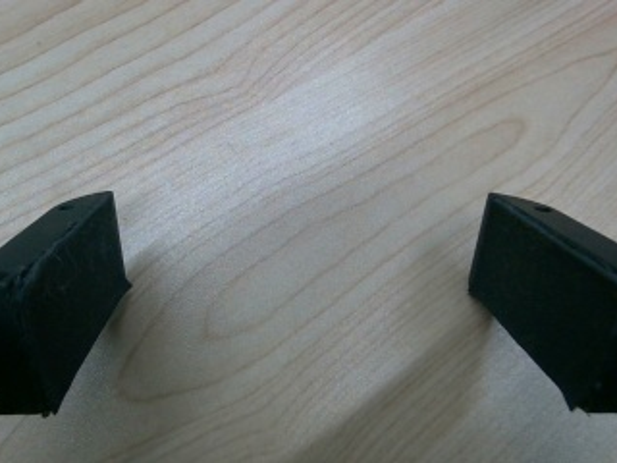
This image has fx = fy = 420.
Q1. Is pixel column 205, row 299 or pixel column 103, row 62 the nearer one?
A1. Pixel column 205, row 299.

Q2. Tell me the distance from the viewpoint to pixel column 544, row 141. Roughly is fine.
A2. Estimated at 123 mm.

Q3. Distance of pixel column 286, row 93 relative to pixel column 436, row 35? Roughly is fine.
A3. Just about 54 mm.

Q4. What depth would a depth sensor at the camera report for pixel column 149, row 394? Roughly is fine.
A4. Somewhere near 88 mm.

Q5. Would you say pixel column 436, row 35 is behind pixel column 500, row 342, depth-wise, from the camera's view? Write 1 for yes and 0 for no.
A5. 1

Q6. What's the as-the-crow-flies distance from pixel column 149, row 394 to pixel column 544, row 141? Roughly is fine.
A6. Somewhere around 123 mm.

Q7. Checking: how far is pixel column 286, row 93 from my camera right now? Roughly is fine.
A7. About 122 mm.

